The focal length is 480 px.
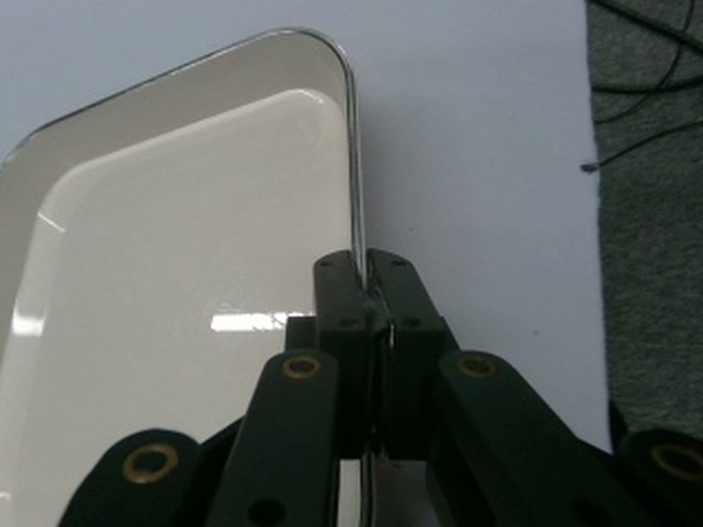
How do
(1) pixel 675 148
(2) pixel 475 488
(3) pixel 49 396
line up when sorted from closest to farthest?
(2) pixel 475 488 < (3) pixel 49 396 < (1) pixel 675 148

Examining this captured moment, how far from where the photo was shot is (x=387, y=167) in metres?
0.15

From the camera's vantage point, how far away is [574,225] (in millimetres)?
126

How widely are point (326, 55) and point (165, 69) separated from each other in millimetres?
89

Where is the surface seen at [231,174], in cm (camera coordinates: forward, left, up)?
(15.4, 3.9, 2.9)

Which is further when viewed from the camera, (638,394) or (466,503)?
(638,394)

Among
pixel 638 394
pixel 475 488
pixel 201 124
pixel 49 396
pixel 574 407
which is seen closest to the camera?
pixel 475 488

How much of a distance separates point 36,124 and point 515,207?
202mm

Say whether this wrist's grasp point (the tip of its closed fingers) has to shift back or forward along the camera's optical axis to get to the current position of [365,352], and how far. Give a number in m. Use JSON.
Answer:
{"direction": "back", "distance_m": 0.039}

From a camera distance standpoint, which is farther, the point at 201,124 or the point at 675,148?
the point at 675,148

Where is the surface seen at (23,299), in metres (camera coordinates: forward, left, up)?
(0.165, 0.120, -0.013)

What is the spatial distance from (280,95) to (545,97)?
0.08 metres

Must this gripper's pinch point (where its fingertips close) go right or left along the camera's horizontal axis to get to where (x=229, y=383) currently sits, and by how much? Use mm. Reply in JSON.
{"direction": "left", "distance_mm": 31}

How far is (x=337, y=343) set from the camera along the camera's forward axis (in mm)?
74

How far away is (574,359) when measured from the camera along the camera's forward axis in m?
0.12

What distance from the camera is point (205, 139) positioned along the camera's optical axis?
164 millimetres

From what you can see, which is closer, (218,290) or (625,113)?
(218,290)

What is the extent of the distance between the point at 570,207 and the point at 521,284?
24mm

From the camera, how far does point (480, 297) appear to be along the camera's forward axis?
128 millimetres

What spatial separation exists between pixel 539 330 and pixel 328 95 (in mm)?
90

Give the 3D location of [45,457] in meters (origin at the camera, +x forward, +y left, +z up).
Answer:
(0.133, 0.090, -0.057)

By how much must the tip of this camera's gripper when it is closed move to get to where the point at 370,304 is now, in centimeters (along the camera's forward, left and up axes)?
(-2.8, -0.2, -0.1)

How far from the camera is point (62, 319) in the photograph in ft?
0.52

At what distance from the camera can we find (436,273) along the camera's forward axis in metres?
0.13

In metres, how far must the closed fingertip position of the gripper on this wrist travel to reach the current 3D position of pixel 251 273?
0.03

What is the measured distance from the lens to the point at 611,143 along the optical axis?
2.763ft

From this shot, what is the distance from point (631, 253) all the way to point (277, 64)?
2.574ft
